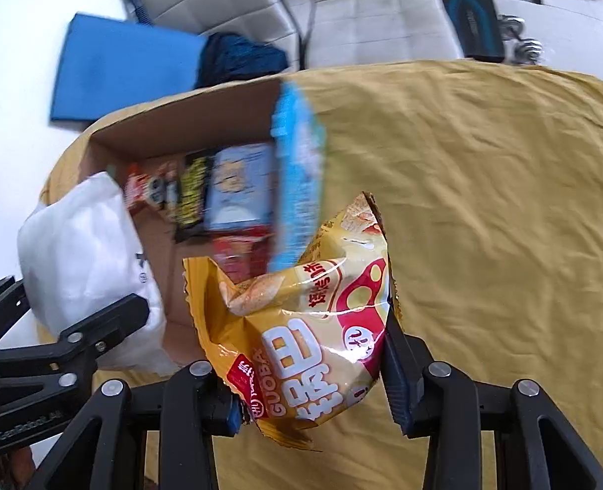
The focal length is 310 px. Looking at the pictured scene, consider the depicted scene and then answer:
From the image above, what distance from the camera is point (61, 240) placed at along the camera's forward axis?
0.119 meters

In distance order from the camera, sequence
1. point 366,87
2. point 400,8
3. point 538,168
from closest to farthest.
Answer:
point 538,168 → point 366,87 → point 400,8

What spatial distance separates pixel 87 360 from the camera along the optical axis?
9.9cm

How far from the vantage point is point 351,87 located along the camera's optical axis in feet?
1.024

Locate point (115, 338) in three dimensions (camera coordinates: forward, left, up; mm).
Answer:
(120, 87, -44)

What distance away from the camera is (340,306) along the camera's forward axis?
95mm

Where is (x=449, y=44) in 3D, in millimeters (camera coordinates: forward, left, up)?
(575, -360, 496)

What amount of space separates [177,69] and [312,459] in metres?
0.896

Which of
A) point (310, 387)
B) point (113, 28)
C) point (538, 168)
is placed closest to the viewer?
point (310, 387)

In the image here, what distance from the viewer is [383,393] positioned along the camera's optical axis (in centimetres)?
27.1

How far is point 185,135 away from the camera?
337 mm

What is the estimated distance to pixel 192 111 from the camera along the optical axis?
11.31 inches

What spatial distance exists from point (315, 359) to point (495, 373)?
0.254 m

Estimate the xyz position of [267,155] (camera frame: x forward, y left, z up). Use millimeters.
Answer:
(305, 35, 91)

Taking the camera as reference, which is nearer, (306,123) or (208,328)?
(208,328)

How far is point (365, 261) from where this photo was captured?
0.326 feet

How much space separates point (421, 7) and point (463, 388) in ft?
3.079

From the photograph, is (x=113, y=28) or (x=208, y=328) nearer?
(x=208, y=328)

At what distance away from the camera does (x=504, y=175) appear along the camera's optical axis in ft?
0.835

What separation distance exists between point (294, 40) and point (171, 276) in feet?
2.482

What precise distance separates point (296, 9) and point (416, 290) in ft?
3.203

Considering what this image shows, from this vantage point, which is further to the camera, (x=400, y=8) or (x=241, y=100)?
(x=400, y=8)

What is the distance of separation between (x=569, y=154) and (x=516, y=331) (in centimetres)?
19.8
